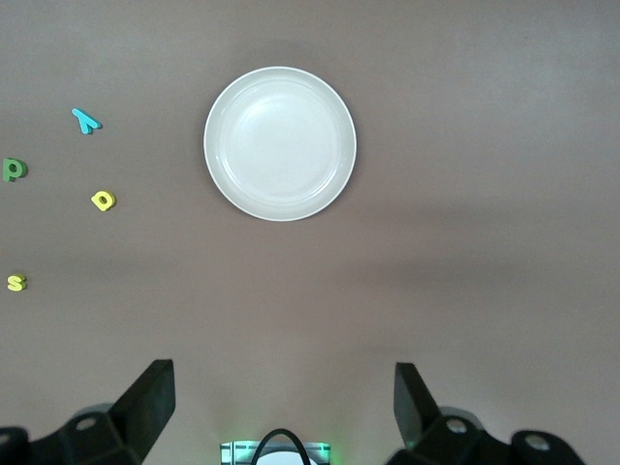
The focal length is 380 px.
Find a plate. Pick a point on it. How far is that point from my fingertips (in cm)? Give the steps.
Where the fingertips would meet: pixel (287, 370), depth ≈ 16.4 cm
Plate: pixel (281, 144), depth ≈ 50.9 cm
Forward = object depth - fingertip depth = 50.9 - 16.4 = 34.5 cm
Right of the fingertips ≈ -3.1 cm
Down from the fingertips ≈ -18.1 cm
Distance = sqrt(forward^2 + right^2 + down^2) = sqrt(34.5^2 + (-3.1)^2 + (-18.1)^2) = 39.1 cm
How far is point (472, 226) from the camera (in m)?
0.558
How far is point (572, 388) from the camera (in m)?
0.655
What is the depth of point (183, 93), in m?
0.488
